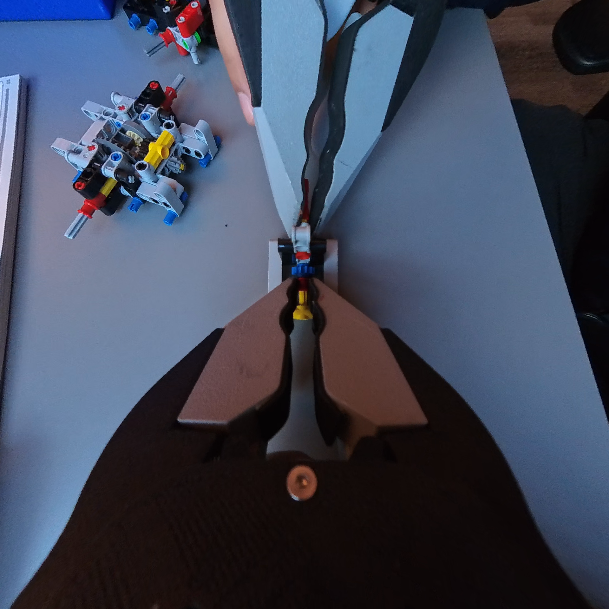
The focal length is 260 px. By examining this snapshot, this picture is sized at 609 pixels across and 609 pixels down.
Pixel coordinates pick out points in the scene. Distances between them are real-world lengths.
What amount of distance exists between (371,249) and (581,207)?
28.6 cm

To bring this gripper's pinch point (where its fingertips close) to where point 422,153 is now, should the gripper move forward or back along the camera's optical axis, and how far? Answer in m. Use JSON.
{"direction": "forward", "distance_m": 0.025}

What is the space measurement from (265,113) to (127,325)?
13.7 cm

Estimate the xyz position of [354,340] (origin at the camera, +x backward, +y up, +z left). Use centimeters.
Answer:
(-9.0, -1.3, -1.8)

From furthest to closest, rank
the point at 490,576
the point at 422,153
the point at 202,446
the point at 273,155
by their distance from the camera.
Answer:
the point at 422,153 → the point at 273,155 → the point at 202,446 → the point at 490,576

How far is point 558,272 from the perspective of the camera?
15.8 centimetres

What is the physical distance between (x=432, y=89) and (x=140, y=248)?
0.236 meters

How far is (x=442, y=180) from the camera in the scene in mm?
173

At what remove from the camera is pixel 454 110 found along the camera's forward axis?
0.607 ft

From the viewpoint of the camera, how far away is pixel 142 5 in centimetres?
19.3

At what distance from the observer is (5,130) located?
177 mm

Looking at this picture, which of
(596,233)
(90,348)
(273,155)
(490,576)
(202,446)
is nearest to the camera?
(490,576)

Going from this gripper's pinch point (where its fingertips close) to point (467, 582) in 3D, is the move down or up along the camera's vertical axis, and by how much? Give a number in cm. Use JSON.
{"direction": "down", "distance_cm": 5.7}

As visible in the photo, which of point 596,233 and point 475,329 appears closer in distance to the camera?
point 475,329

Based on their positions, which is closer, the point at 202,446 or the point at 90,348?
the point at 202,446

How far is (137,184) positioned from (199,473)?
168 mm

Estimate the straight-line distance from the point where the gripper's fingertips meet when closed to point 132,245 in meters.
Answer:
0.113

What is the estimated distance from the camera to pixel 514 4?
0.700 ft

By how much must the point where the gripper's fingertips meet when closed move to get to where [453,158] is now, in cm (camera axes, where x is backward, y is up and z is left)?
(-2.4, 8.6, -10.3)

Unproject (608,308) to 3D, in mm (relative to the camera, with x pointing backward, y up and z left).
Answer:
(-235, -4, -280)

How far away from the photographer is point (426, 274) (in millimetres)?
159

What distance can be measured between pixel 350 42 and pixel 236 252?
11.3 centimetres

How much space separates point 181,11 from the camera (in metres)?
0.175

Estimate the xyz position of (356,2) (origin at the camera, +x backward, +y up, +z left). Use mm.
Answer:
(-112, 133, -23)

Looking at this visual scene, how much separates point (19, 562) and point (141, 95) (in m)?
0.264

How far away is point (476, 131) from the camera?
0.181 metres

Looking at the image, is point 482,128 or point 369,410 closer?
point 369,410
